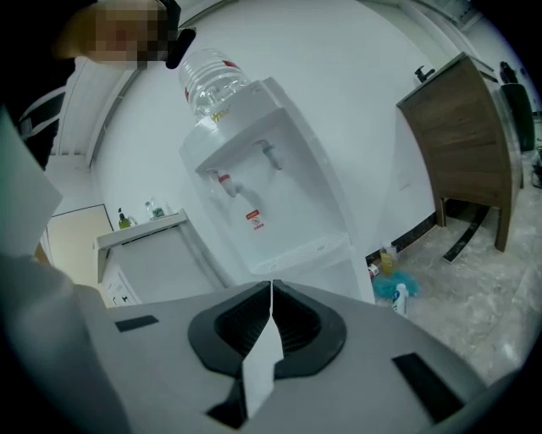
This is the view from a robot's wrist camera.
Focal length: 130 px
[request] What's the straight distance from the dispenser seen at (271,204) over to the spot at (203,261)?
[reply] It's about 67.9 centimetres.
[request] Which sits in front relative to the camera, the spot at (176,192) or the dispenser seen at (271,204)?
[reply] The dispenser seen at (271,204) is nearer the lens.
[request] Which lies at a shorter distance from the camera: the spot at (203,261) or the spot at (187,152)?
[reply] I'd say the spot at (187,152).
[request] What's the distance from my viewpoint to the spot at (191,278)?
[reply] The depth is 62.4 centimetres.
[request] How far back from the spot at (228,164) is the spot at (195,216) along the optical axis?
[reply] Just about 40.4 centimetres.
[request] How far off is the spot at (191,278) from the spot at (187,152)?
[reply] About 67.7 centimetres, straight-line.
